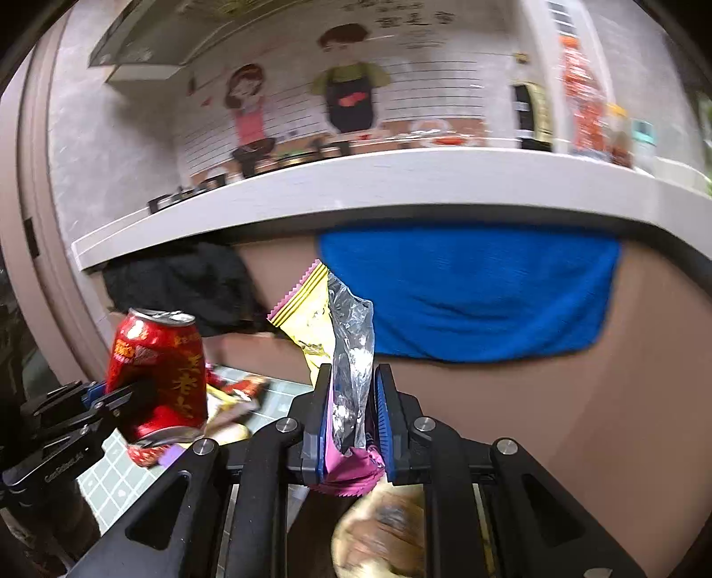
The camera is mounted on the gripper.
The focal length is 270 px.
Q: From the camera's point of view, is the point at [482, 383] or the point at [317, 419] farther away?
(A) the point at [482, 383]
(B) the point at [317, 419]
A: A
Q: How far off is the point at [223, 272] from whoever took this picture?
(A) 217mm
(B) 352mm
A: B
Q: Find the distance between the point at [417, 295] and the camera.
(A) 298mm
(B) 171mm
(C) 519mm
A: A
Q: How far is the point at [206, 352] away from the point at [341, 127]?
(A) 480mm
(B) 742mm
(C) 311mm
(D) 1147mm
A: B
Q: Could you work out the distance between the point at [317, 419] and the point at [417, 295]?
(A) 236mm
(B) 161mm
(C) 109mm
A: A
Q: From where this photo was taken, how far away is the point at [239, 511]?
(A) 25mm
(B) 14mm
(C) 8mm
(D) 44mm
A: D
